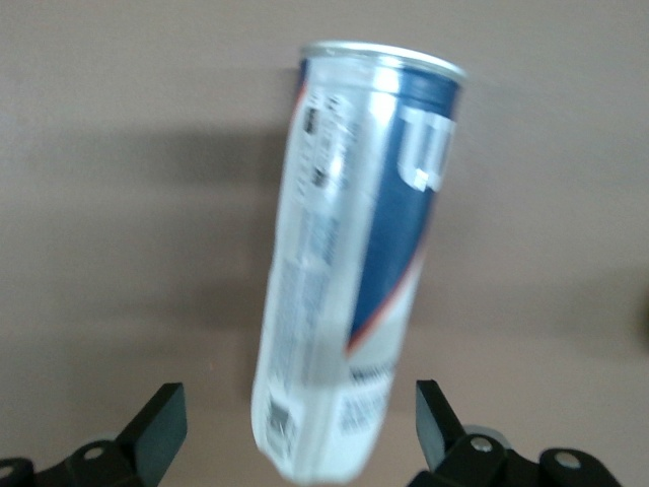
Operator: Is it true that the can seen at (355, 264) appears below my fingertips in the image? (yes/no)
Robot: No
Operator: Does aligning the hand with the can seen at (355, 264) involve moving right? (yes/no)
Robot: Yes
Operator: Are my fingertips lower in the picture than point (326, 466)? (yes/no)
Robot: No
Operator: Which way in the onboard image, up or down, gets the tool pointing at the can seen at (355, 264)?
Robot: Up
